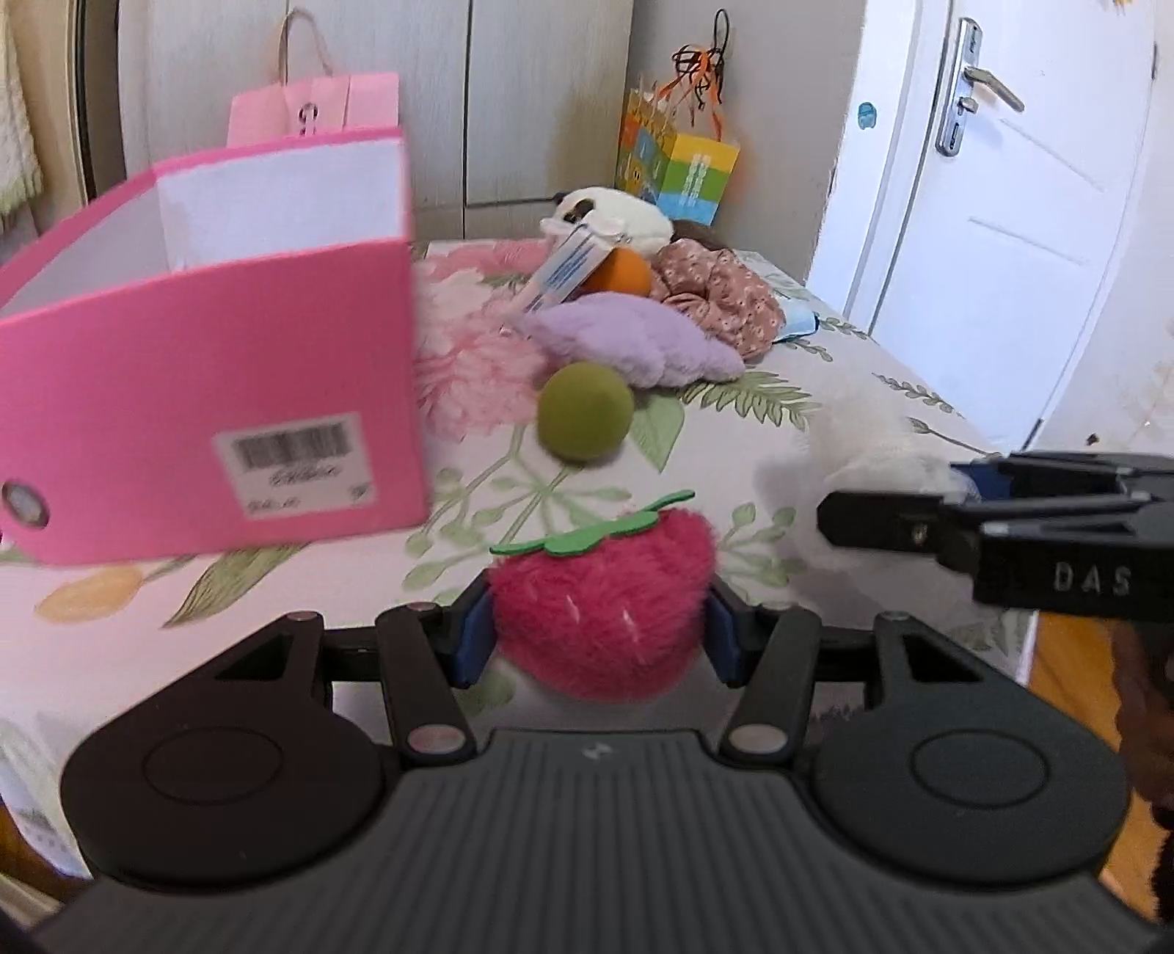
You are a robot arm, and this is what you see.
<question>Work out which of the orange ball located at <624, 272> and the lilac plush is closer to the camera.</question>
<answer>The lilac plush.</answer>
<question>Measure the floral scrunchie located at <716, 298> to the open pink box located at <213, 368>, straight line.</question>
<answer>0.279 m.</answer>
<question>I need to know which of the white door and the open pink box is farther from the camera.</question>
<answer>The white door.</answer>
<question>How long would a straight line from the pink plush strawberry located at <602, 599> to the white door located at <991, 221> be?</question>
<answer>0.930 m.</answer>
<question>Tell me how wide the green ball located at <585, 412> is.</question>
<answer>0.040 m.</answer>
